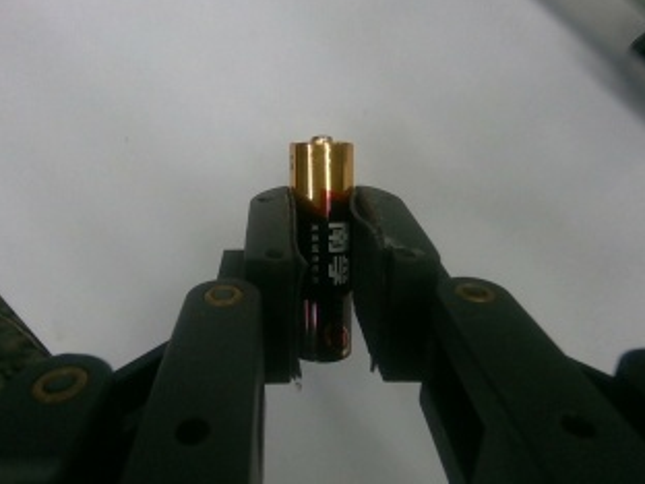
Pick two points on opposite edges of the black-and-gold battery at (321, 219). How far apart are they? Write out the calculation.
Actual span ≈ 4.7 cm
Edge pixels: (321, 137), (321, 360)
Apparent span = 360 - 137 = 223 px
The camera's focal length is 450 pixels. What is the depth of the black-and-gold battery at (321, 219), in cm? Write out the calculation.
Depth = focal length × actual span / apparent span = 450 × 4.7 / 223 = 9.5 cm
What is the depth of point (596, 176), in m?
0.118
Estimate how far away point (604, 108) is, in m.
0.117
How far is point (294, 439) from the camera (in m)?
0.134
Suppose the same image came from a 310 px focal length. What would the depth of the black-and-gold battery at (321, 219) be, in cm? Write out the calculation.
Depth = focal length × actual span / apparent span = 310 × 4.7 / 223 = 6.5 cm
